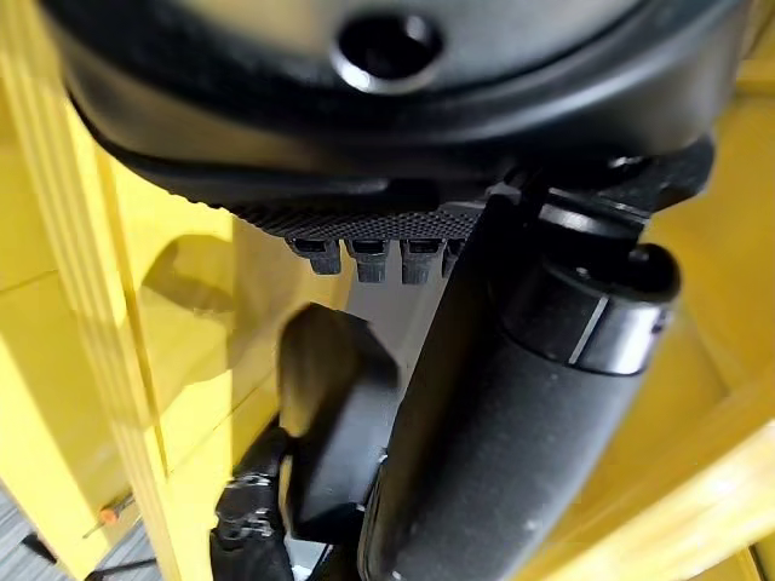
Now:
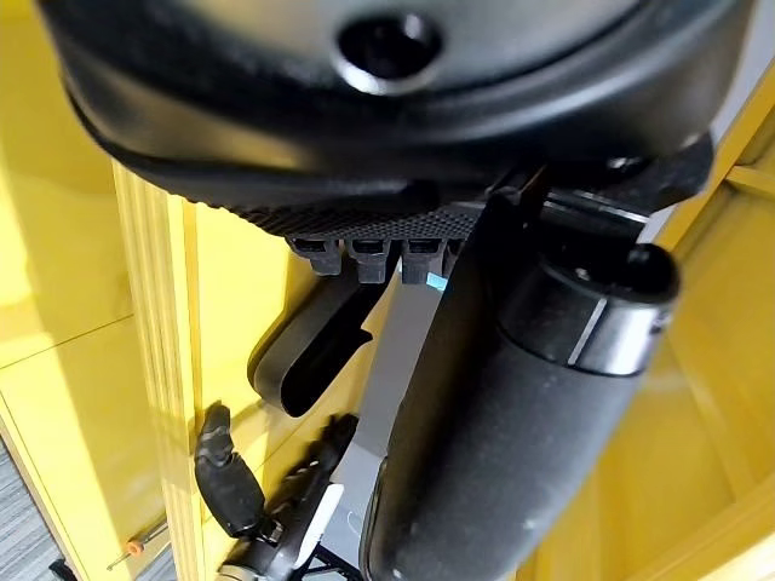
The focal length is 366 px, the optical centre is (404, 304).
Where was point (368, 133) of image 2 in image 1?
on the gripper
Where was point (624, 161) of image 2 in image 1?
on the gripper
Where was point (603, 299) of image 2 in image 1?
on the gripper
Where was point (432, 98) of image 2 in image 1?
on the gripper
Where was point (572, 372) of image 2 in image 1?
on the gripper
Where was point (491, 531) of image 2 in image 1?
on the gripper
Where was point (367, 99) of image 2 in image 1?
on the gripper
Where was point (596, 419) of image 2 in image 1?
on the gripper
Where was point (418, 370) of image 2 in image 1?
on the gripper
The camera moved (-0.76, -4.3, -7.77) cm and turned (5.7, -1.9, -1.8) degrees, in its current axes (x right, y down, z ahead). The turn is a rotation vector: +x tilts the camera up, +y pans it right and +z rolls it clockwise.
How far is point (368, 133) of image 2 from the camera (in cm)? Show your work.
Match in image 1: it moves with the camera, so can't triangulate
Estimated depth ≈ 4.8 cm
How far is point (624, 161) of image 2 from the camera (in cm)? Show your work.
Match in image 1: it moves with the camera, so can't triangulate
Estimated depth ≈ 5.3 cm
